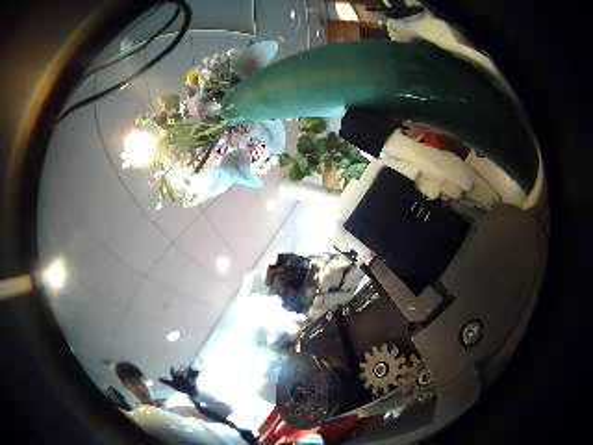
Camera-wise, the point at (x=278, y=243) or the point at (x=173, y=256), which is closer? Between the point at (x=278, y=243) and the point at (x=173, y=256), the one more in the foreground is the point at (x=173, y=256).
How far does the camera sit from the point at (x=219, y=338)? Looking through the camera, the point at (x=219, y=338) is about 2.27m away.
Can you tell how far the point at (x=319, y=190) is from the camera? Judging by eye, the point at (x=319, y=190) is 3.15m from the camera.
How far off is the point at (x=273, y=180) from whoever took this picture? Judging by eye, the point at (x=273, y=180) is 3.18m from the camera.
